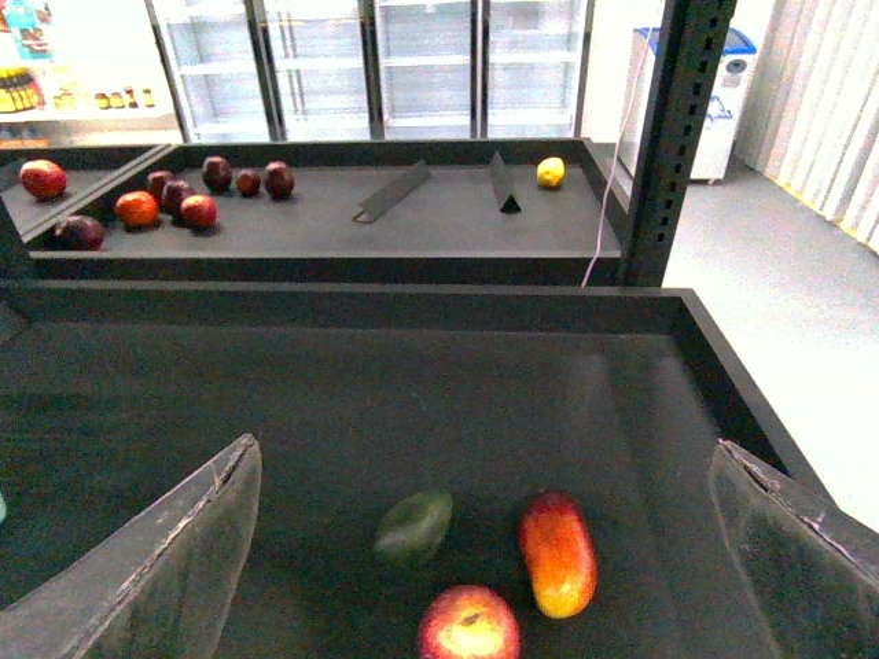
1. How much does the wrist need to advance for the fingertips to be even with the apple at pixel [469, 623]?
17.5 cm
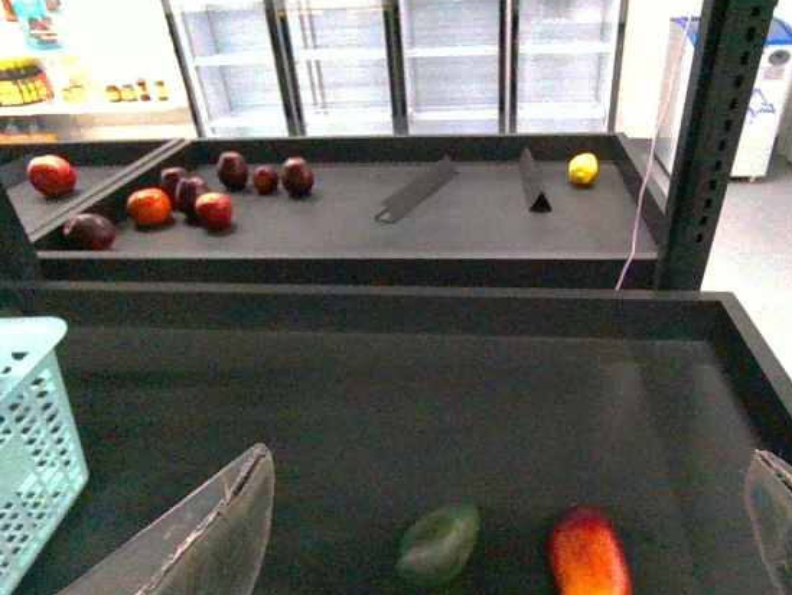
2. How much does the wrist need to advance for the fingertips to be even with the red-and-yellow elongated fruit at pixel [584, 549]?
26.2 cm
